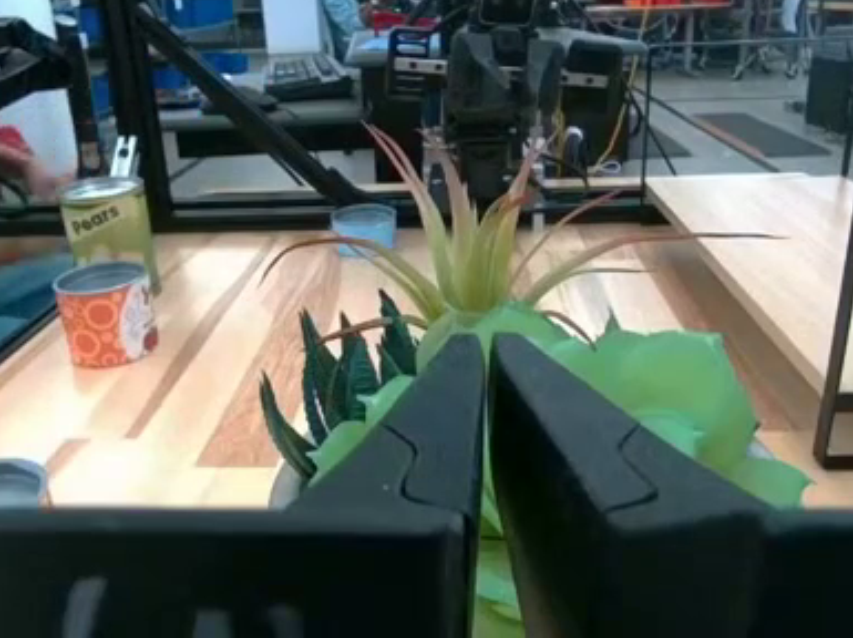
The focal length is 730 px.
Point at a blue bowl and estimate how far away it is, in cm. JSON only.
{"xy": [373, 213], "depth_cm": 75.7}
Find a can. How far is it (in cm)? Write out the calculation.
Location: (103, 291)
Edge pixels: (97, 262), (118, 364)
Apparent span = √((118 − 97)² + (364 − 262)²) = 104 px
True span ≈ 7.6 cm
Distance from the camera = focal length × true span ÷ apparent span = 730 × 7.6 ÷ 104 = 53.3 cm
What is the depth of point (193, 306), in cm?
58.1
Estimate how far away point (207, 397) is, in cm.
45.0
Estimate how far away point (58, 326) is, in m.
0.553
